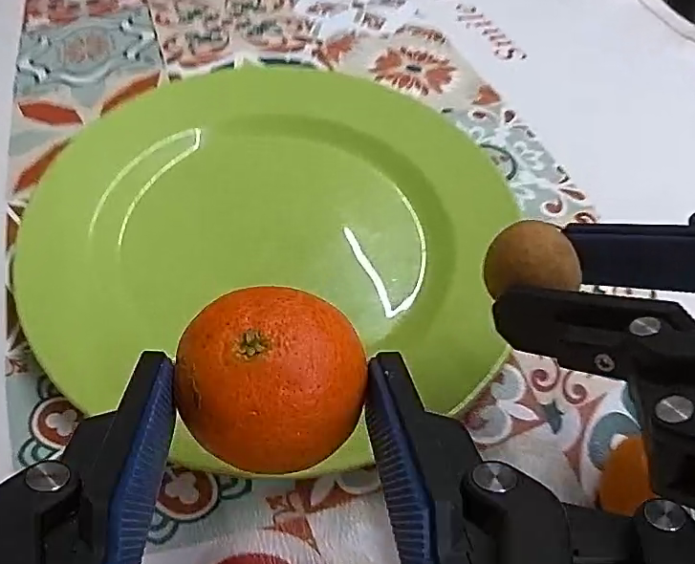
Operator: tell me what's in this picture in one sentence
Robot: a gripper holds an orange fruit over a green plate on a patterned cloth, while another gripper at the right holds a small round brown thing.
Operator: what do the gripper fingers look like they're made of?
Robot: they look like mostly black plastic with ridged blue pads.
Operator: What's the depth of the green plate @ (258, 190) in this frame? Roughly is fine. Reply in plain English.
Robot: Estimated at 27 centimetres.
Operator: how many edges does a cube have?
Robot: twelve edges
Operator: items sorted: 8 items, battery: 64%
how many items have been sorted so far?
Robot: 8 items
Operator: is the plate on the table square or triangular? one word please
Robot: round
